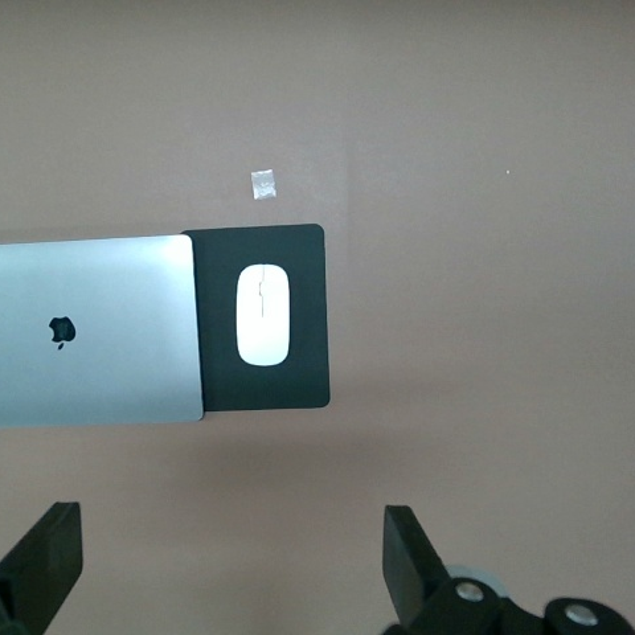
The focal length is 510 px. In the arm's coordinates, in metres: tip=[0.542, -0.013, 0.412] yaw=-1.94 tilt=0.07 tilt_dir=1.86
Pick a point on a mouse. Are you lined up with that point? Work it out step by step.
Mouse: at (263, 311)
Where the gripper would land: (277, 330)
Offset right in the picture ≈ -0.015 m
Offset up in the picture ≈ 0.022 m
Picture right, in the arm's axes = (cos(yaw), sin(yaw)) = (cos(-1.94), sin(-1.94)) = (-0.361, -0.933)
Picture up, in the arm's axes = (-sin(yaw), cos(yaw)) = (0.933, -0.361)
Move = offset right × picture right + offset up × picture up = -0.015 × (-0.361, -0.933) + 0.022 × (0.933, -0.361) = (0.026, 0.006) m
Goal = tip + move = (0.542, -0.013) + (0.026, 0.006) = (0.568, -0.007) m
Distance to move = √(0.026² + 0.006²) = 0.027 m
Lined up (within 0.02 m)? 0.027 ≥ 0.02, so no
